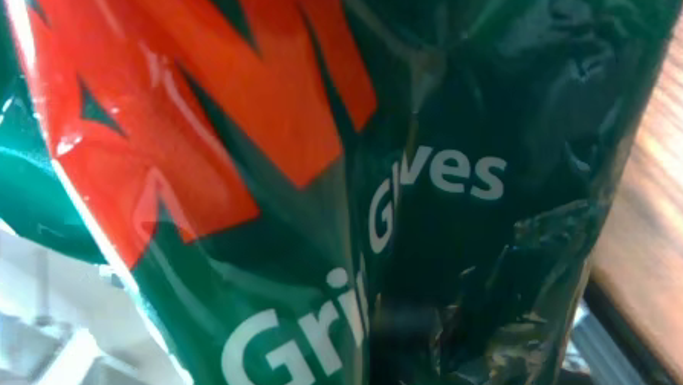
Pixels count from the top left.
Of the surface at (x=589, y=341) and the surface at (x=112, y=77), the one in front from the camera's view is the surface at (x=112, y=77).
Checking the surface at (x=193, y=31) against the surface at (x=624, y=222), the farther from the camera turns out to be the surface at (x=624, y=222).
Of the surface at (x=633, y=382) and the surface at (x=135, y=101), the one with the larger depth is the surface at (x=633, y=382).
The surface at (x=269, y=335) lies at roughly 6 cm from the camera.
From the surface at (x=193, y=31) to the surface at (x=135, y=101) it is 1 cm.
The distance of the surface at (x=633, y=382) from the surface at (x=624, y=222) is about 11 cm.
